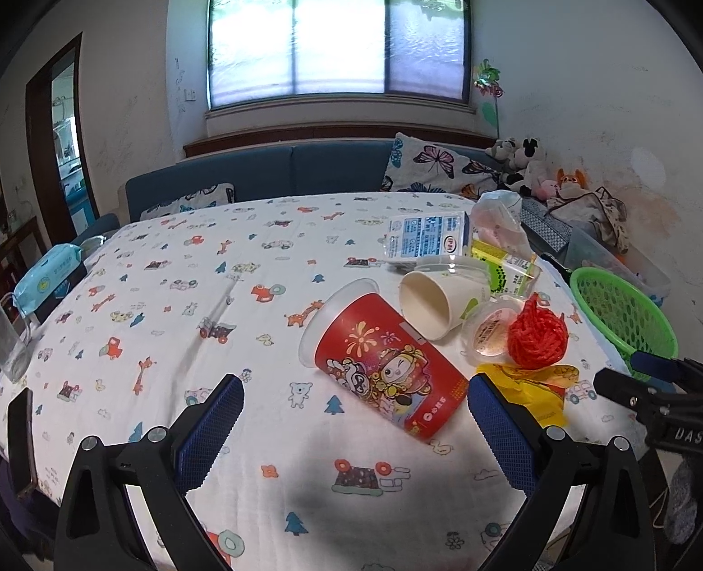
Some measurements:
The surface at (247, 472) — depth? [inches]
6.4 inches

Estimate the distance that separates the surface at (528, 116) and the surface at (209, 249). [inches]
68.4 inches

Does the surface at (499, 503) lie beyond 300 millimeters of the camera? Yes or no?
no

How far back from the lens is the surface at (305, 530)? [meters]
0.130 meters

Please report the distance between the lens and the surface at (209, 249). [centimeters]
44.6 centimeters

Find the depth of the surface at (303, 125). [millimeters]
1501 millimeters

